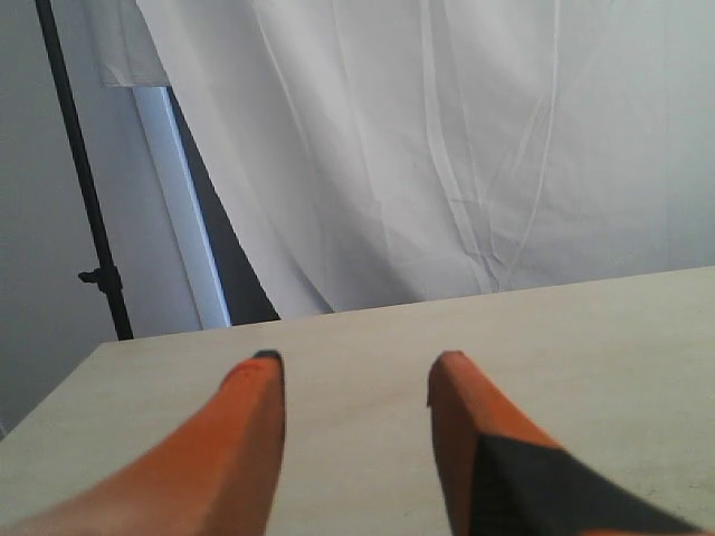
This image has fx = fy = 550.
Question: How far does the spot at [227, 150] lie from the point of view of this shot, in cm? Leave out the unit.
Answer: 81.0

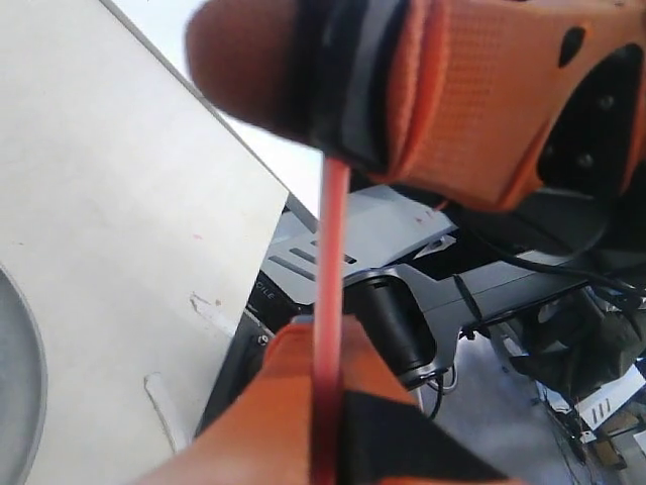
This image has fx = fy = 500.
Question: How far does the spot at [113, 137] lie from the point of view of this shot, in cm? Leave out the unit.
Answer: 49.4

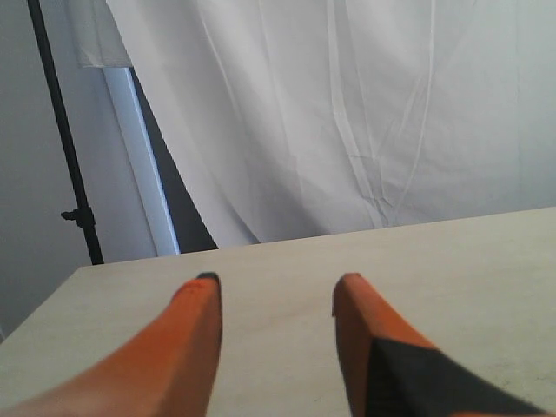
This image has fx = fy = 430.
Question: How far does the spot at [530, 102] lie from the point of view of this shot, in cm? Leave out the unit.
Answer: 72.2

